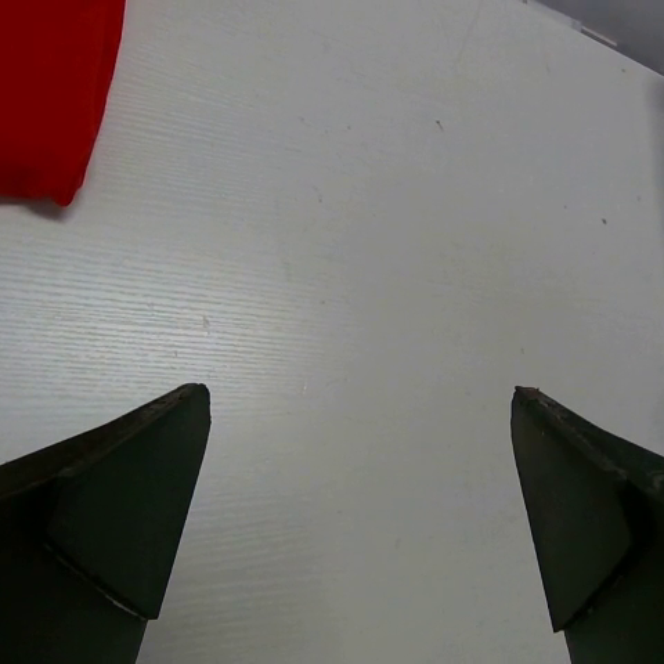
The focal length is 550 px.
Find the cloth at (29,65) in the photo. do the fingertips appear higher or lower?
lower

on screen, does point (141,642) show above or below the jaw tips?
below

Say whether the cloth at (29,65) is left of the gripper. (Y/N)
Y

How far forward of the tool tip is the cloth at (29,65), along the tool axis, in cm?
20.1 centimeters

